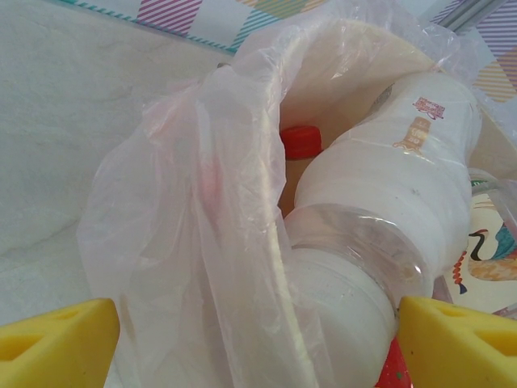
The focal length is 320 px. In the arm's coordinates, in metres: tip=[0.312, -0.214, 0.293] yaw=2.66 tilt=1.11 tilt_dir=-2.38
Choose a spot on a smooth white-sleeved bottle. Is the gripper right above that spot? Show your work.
Smooth white-sleeved bottle: at (377, 222)
Spot straight below the gripper: (92, 365)
Gap right in the image ≈ 0.027 m
Gap up in the image ≈ 0.026 m
Image right, in the arm's axes = (cos(yaw), sin(yaw)) = (cos(2.66), sin(2.66)) = (-0.886, 0.463)
Image up, in the arm's axes = (-sin(yaw), cos(yaw)) = (-0.463, -0.886)
Move = gap right × image right + gap up × image up = 0.027 × (-0.886, 0.463) + 0.026 × (-0.463, -0.886) = (-0.036, -0.011) m
Target = tip + move = (0.312, -0.214) + (-0.036, -0.011) = (0.276, -0.225) m
Length of the move = √((-0.036)² + (-0.011)²) = 0.038 m
Lined up (within 0.02 m)? 0.038 ≥ 0.02, so no
